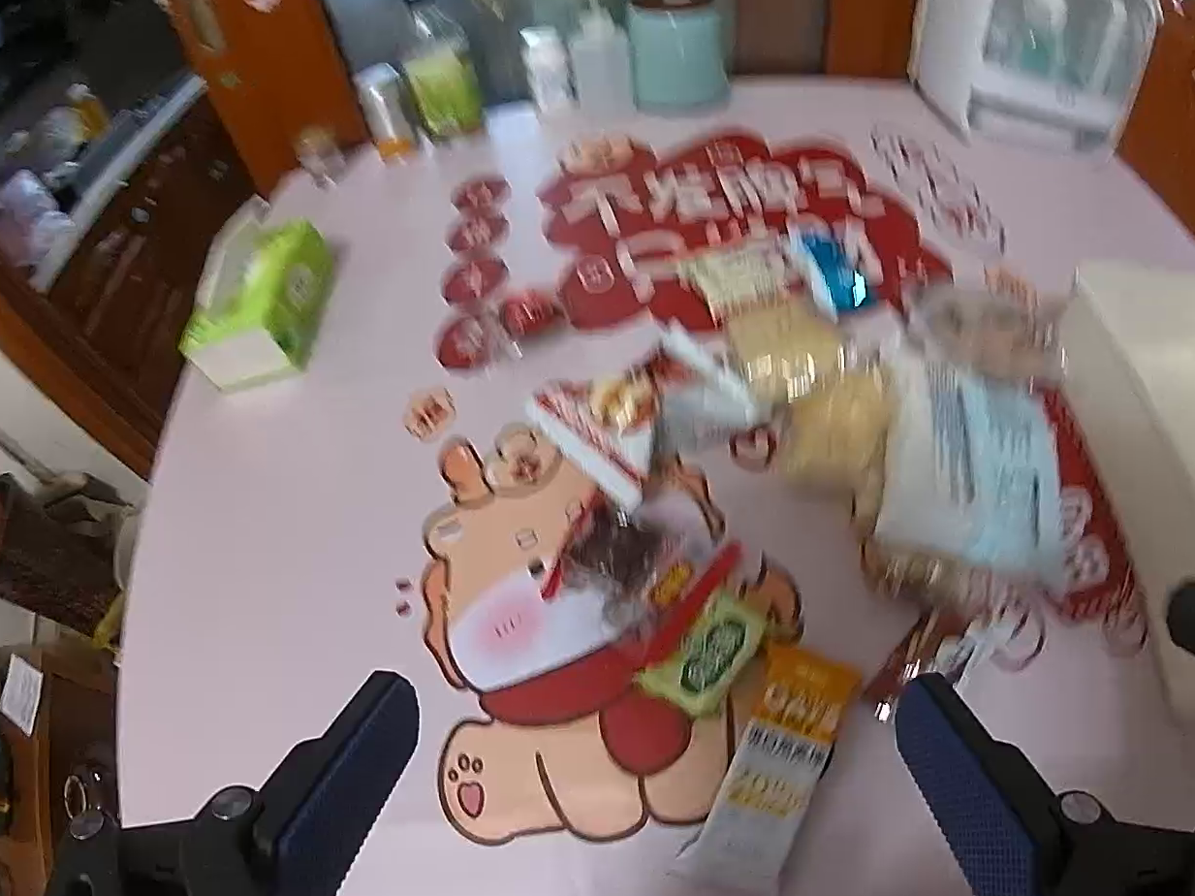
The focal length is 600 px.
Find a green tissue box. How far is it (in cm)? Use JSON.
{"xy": [264, 291], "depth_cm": 36.9}
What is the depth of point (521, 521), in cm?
34.2
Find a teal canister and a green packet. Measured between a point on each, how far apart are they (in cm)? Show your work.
Teal canister: at (673, 23), depth ≈ 45.1 cm
Green packet: at (727, 632), depth ≈ 28.9 cm
Difference in the image plane ≈ 55.2 cm
Depth difference = 45.1 - 28.9 = 16.2 cm
Total distance = √(difference in the image plane² + depth difference²) = √(55.2² + 16.2²) = 57.5 cm
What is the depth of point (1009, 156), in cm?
51.3
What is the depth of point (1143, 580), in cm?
28.9
